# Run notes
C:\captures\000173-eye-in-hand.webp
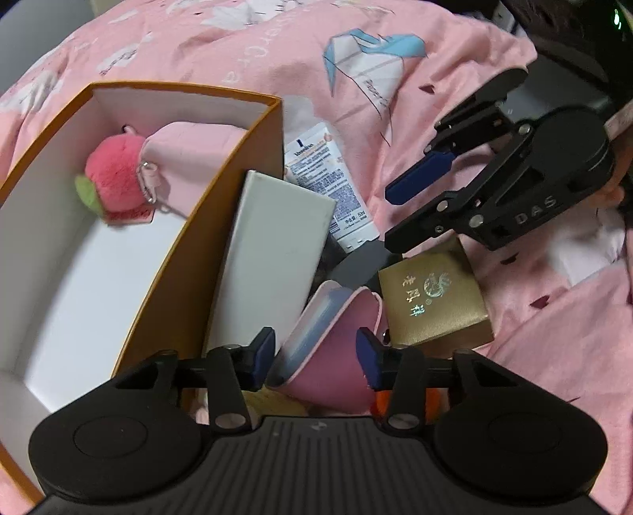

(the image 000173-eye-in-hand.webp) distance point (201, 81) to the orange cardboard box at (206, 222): 20.2 cm
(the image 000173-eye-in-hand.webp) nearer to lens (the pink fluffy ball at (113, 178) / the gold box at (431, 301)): The gold box
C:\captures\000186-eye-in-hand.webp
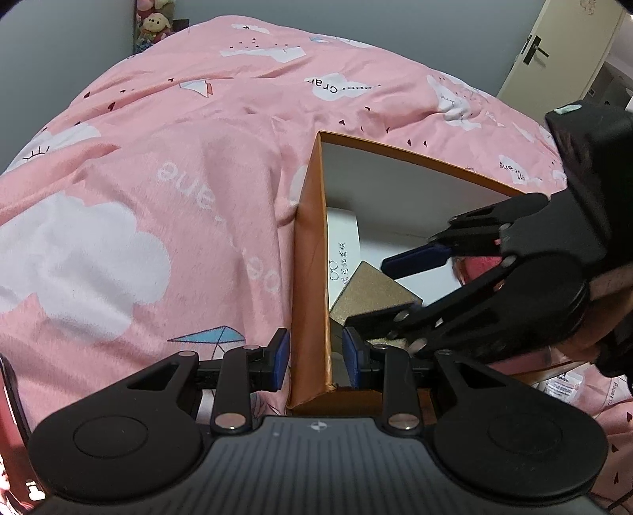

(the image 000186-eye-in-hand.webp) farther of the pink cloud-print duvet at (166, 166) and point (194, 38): Point (194, 38)
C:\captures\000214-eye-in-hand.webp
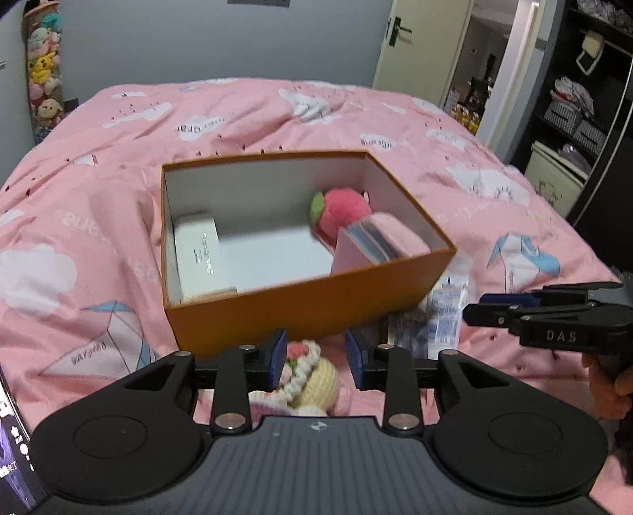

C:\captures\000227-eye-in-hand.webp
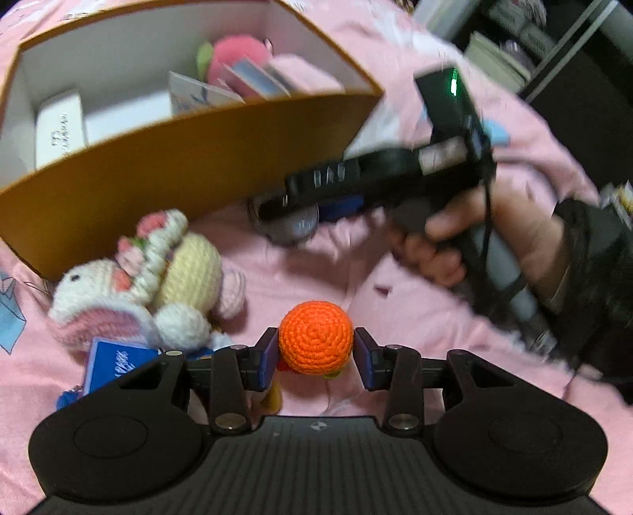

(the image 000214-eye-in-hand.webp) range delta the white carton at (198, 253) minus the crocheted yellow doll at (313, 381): 11.8 cm
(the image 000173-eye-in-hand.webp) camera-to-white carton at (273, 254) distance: 17.5 cm
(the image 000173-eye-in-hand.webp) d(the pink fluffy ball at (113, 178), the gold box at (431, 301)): 27.8 cm
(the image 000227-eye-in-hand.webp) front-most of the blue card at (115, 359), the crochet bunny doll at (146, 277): The blue card
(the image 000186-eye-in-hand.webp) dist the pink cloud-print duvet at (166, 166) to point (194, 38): 73.1 cm
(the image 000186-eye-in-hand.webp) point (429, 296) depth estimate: 32.6 cm
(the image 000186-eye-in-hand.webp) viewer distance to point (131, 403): 5.7 cm
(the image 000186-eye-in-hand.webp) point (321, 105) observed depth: 45.7 cm
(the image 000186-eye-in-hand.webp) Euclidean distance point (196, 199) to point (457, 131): 68.9 cm
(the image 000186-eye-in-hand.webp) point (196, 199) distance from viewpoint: 19.1 cm
